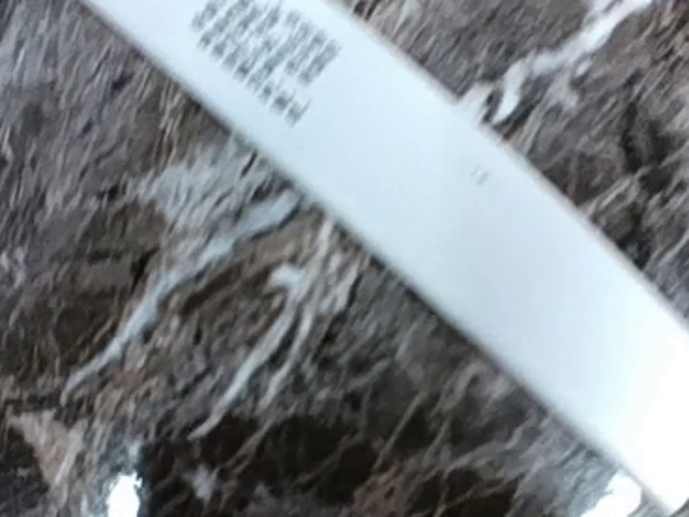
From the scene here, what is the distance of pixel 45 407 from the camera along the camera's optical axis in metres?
0.108

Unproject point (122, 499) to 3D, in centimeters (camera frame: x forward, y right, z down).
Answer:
(10.7, -4.1, 4.3)

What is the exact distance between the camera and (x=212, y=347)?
109 mm

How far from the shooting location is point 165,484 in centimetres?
10.7

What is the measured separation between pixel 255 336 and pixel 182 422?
0.020 meters

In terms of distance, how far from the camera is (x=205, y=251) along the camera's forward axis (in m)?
0.110

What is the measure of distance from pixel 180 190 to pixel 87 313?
2.8cm

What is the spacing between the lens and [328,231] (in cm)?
11.0

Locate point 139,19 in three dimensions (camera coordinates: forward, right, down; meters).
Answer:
(0.111, -0.038, -0.045)

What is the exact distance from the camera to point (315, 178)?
110mm

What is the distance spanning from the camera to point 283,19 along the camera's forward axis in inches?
4.39

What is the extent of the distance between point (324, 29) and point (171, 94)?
0.030 m

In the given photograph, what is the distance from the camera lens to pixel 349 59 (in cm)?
11.1

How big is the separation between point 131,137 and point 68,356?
4.1 centimetres

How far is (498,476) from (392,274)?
4.1cm

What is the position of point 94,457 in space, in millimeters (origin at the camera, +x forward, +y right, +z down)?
(107, -46, 36)

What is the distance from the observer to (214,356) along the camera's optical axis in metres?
0.109

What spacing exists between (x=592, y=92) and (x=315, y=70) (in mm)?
52
